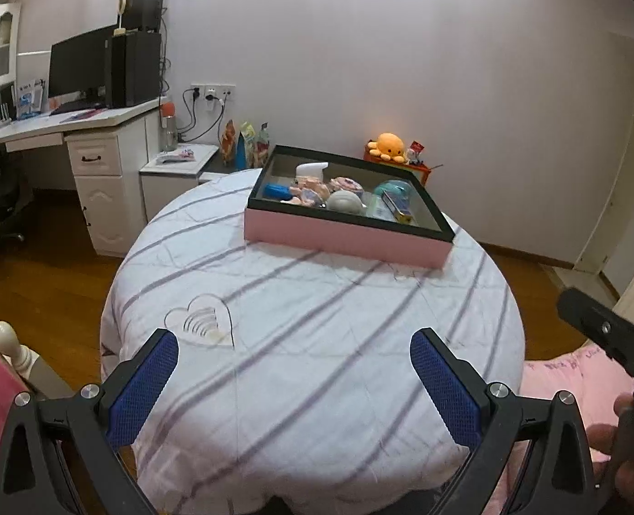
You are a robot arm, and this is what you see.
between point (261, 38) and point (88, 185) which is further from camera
Point (261, 38).

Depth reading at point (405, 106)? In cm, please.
129.5 centimeters.

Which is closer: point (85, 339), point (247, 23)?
Point (85, 339).

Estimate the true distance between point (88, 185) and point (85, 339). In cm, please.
66.7 centimeters.

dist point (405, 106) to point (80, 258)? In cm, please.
192.1 centimeters.

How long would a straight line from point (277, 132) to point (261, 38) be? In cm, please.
52.1 centimeters.

